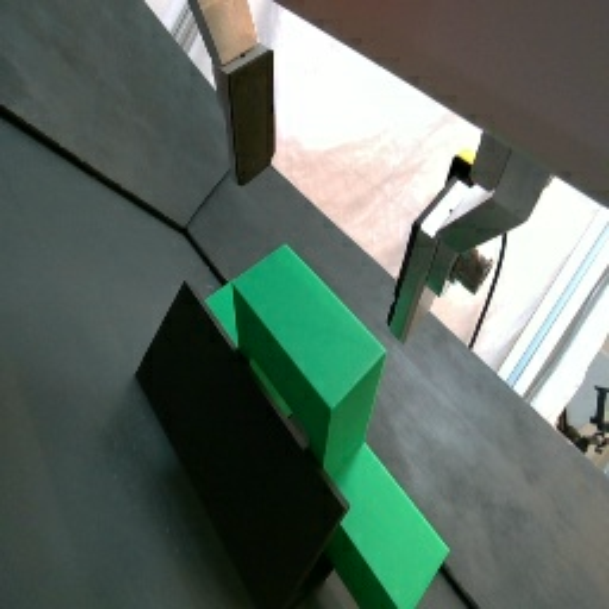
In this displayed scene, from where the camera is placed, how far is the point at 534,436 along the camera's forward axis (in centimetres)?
39.9

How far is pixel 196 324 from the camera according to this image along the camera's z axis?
189 millimetres

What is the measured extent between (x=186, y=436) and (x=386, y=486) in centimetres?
9.6

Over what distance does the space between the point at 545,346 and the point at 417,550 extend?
0.421 m

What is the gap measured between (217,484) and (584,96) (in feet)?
0.526

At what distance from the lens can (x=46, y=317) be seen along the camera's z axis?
0.182m

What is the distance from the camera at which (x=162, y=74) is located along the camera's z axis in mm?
503

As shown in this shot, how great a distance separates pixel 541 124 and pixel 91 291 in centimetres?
24.2

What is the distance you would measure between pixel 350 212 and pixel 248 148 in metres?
0.555

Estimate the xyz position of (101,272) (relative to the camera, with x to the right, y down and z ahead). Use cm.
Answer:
(-13.9, -1.8, 26.1)

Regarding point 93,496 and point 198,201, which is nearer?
point 93,496

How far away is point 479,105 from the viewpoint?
6.5cm

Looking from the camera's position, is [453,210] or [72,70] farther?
[72,70]

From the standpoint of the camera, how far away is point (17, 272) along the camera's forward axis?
191 mm

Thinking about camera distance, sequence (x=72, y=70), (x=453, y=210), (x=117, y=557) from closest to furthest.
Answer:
1. (x=453, y=210)
2. (x=117, y=557)
3. (x=72, y=70)

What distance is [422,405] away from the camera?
409mm

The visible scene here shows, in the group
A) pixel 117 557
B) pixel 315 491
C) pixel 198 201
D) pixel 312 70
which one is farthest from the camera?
pixel 312 70

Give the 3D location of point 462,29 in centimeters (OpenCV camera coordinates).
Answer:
(2.8, -3.5, 6.2)

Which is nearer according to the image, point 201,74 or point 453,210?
point 453,210

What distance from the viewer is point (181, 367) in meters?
0.188

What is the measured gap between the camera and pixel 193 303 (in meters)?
0.192

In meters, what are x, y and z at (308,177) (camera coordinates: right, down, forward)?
(0.021, -0.195, 0.745)

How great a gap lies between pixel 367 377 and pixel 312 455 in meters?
0.036
